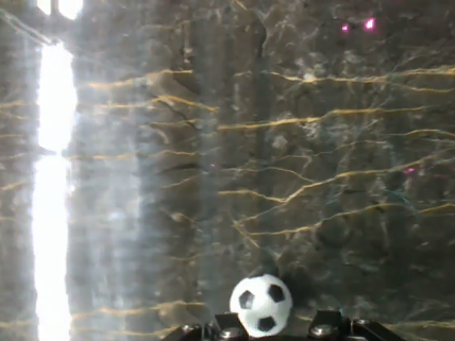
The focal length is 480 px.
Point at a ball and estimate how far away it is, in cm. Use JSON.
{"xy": [260, 304], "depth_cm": 26.4}
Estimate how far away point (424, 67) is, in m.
0.280
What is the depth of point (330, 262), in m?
0.292
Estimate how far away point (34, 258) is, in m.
0.325
